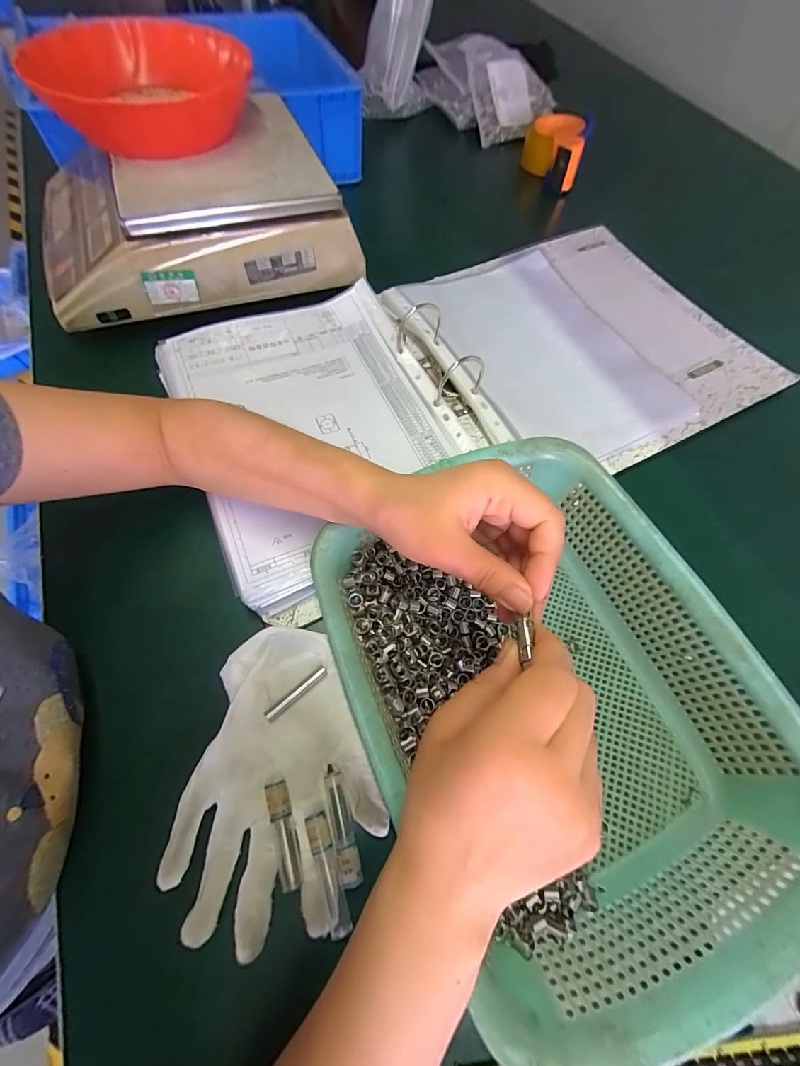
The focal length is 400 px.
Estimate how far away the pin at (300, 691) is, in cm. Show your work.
Edge pixels: (266, 720), (326, 668)
True size ≈ 5.7 cm
Size in pixels = sqrt((326 - 266)^2 + (720 - 668)^2) = 79 px
Depth = focal length * true size / size in pixels = 400 * 5.7 / 79 = 28.9 cm
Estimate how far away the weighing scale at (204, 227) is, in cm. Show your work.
Edge pixels: (42, 243), (339, 191)
True size ≈ 35.2 cm
Size in pixels = sqrt((339 - 42)^2 + (243 - 191)^2) = 302 px
Depth = focal length * true size / size in pixels = 400 * 35.2 / 302 = 46.6 cm
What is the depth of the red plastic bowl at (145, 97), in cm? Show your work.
Edge pixels: (10, 64), (252, 64)
True size ≈ 23.9 cm
Size in pixels = 252 - 10 = 242 px
Depth = focal length * true size / size in pixels = 400 * 23.9 / 242 = 39.5 cm
